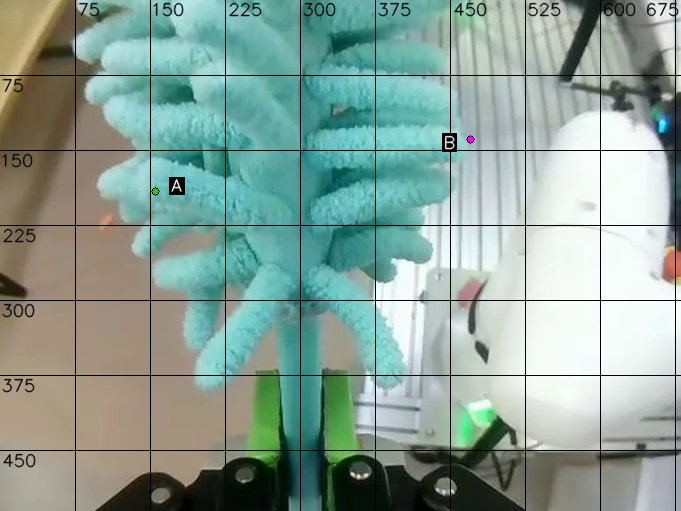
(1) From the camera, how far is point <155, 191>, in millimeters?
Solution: roughly 85 millimetres
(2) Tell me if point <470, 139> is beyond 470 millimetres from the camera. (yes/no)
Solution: yes
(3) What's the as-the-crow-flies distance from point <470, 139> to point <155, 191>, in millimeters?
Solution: roughly 774 millimetres
